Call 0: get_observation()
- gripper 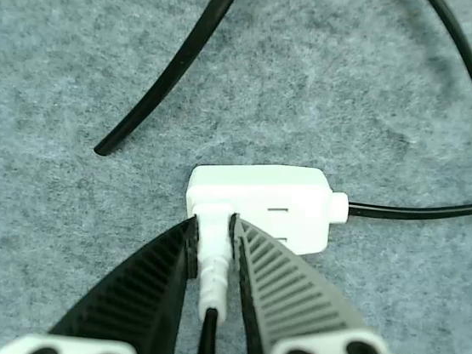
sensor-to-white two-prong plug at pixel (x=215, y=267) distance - 123 mm
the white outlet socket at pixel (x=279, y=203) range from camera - 132 mm
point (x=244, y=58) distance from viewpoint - 127 mm
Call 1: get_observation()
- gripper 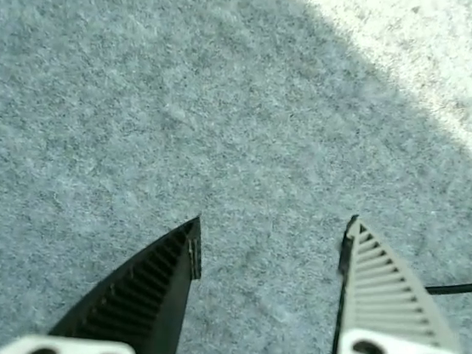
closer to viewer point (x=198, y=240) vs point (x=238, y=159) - Point (x=198, y=240)
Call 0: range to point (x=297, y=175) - 138 mm
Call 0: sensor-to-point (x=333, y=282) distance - 168 mm
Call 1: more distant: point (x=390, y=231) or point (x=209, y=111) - Point (x=390, y=231)
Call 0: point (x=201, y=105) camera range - 134 mm
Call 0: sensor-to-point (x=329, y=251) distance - 161 mm
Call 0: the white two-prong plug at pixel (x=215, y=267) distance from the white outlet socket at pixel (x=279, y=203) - 30 mm
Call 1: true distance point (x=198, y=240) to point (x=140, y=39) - 87 mm
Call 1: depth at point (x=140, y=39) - 156 mm
